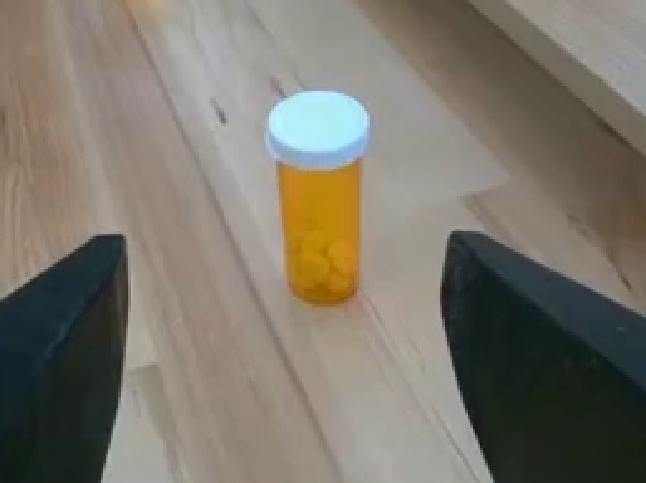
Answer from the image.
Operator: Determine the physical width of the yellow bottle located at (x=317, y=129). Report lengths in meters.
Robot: 0.022m
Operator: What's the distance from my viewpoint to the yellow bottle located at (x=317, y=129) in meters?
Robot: 0.214m
